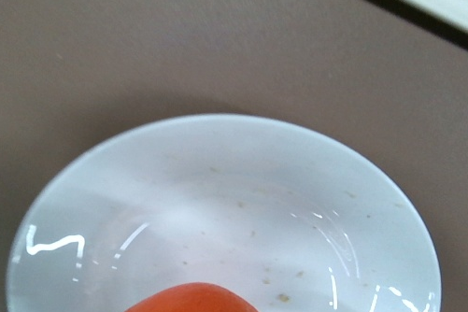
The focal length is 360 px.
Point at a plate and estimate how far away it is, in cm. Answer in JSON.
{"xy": [260, 207], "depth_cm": 19.5}
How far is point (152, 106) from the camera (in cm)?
18.0
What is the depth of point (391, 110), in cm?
17.8
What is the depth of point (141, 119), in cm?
18.2
